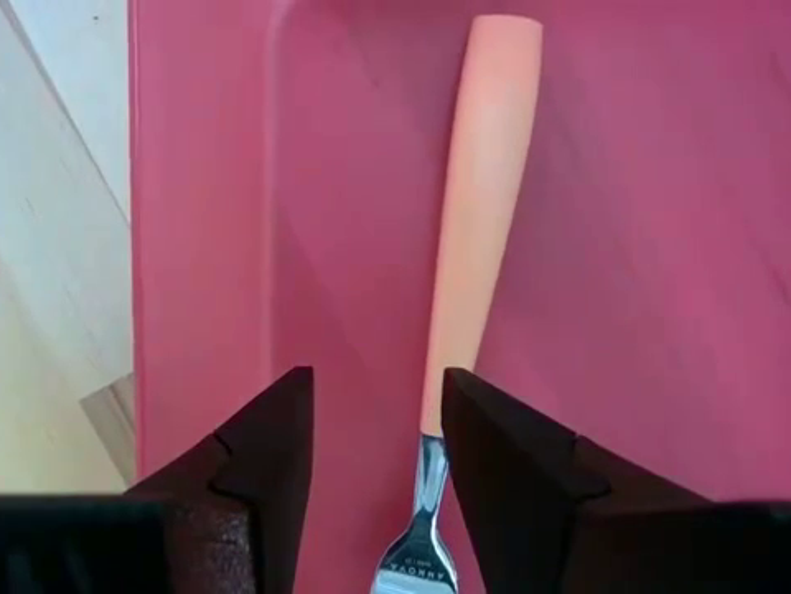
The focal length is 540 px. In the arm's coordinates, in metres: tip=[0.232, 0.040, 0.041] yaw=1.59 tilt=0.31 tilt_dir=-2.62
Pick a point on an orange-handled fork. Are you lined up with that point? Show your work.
Orange-handled fork: pixel (478, 215)
Spot straight below the gripper: (390, 350)
Gap right in the image ≈ 0.023 m
Gap up in the image ≈ 0.038 m
Image right, in the arm's axes = (cos(yaw), sin(yaw)) = (cos(1.59), sin(1.59)) = (-0.019, 1.000)
Image up, in the arm's axes = (-sin(yaw), cos(yaw)) = (-1.000, -0.019)
Move = gap right × image right + gap up × image up = 0.023 × (-0.019, 1.000) + 0.038 × (-1.000, -0.019) = (-0.038, 0.022) m
Goal = tip + move = (0.232, 0.040) + (-0.038, 0.022) = (0.194, 0.062) m
Distance to move = √((-0.038)² + 0.022²) = 0.044 m
Lined up (within 0.02 m)? 0.044 ≥ 0.02, so no
